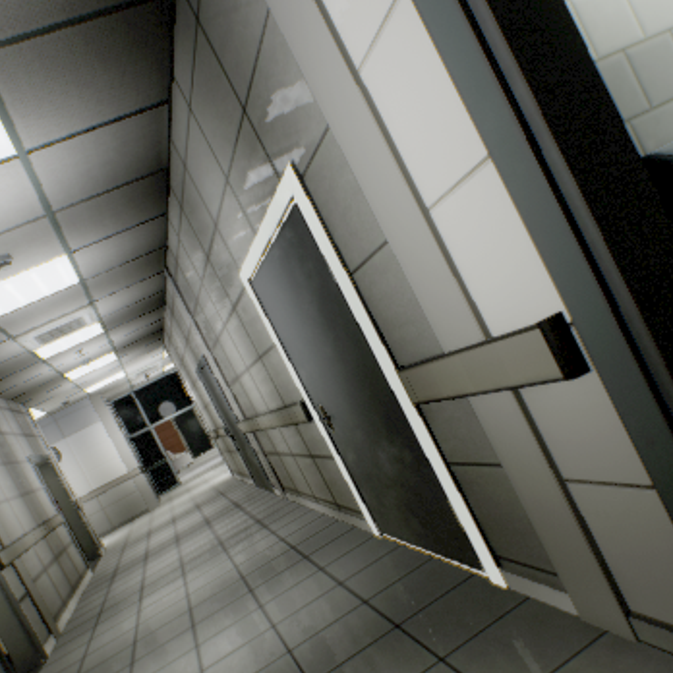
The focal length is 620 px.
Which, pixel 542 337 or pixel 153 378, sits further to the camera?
pixel 153 378

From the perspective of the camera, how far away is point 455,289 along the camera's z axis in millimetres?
2076

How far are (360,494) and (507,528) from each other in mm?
1959

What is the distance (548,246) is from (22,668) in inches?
245

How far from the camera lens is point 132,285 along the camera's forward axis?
25.7 ft

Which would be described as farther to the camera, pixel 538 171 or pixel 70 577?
pixel 70 577

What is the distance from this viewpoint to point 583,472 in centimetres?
194

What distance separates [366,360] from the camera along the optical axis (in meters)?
3.13

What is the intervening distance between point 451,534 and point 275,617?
145 cm

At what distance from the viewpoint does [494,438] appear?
2.28 meters

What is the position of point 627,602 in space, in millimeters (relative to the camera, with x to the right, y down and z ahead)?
(976, 900, 2022)

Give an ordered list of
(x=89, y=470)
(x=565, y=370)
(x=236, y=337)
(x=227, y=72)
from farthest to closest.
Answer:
(x=89, y=470) → (x=236, y=337) → (x=227, y=72) → (x=565, y=370)

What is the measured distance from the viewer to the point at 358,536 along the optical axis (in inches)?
184

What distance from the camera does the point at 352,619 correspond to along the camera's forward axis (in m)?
3.26

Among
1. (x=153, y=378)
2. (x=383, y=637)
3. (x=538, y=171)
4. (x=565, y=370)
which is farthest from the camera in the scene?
(x=153, y=378)

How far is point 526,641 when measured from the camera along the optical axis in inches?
91.3

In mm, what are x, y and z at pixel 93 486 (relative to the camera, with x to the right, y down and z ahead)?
(-6075, 3807, 15049)

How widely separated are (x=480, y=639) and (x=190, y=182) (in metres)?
3.73

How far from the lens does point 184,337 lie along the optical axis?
380 inches

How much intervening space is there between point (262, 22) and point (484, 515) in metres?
2.26

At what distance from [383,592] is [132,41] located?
3.30 meters

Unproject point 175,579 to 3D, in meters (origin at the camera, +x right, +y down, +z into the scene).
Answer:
(-1.73, 2.63, 6.38)

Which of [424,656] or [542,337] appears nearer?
[542,337]
